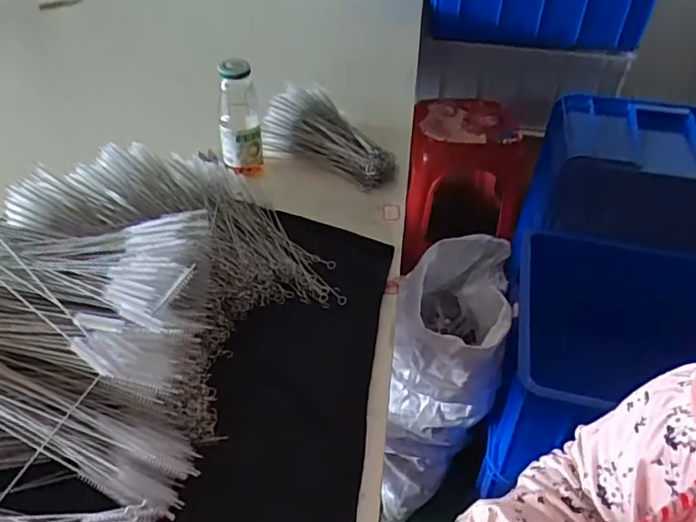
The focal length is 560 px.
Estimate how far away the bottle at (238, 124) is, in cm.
82.8
